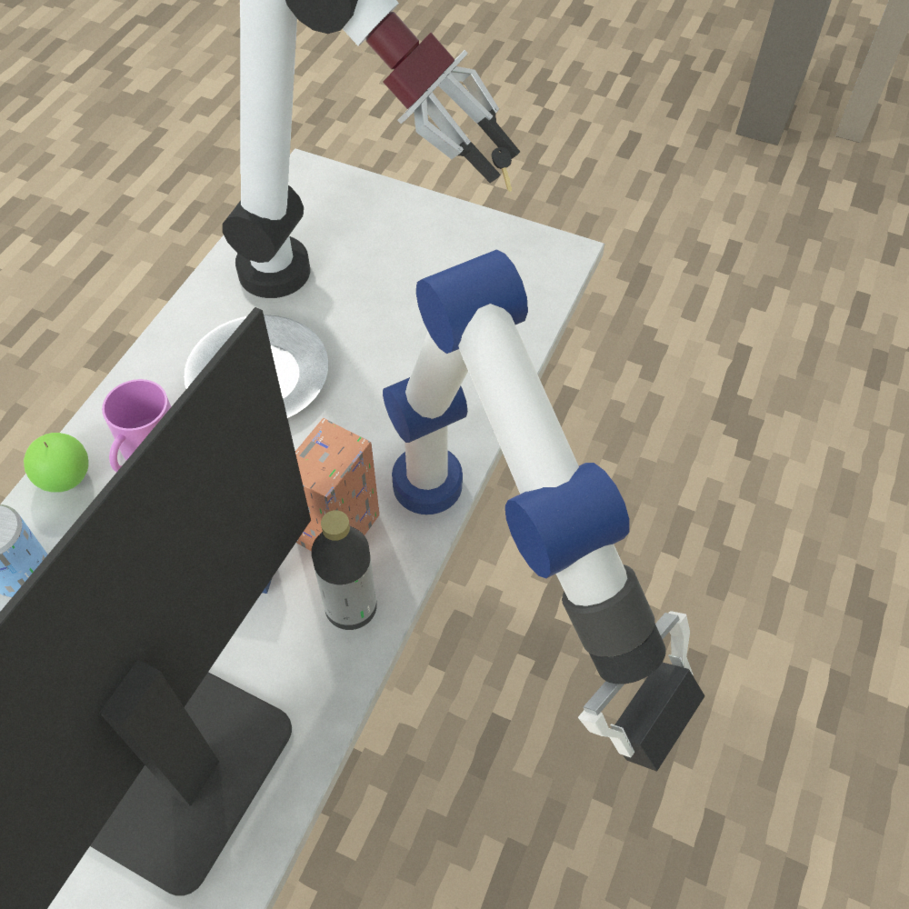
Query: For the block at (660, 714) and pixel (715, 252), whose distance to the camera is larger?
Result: Pixel (715, 252).
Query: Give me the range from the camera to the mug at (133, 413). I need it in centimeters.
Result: 134.4 cm.
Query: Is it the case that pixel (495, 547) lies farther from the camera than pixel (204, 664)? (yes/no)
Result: Yes.
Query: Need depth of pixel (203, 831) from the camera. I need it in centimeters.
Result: 105.1 cm.
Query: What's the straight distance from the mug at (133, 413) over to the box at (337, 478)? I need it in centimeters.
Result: 39.5 cm.
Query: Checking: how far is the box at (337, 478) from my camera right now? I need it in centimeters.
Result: 111.5 cm.
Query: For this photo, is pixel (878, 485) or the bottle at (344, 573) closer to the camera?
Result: The bottle at (344, 573).
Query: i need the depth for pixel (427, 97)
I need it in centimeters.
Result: 113.3 cm.
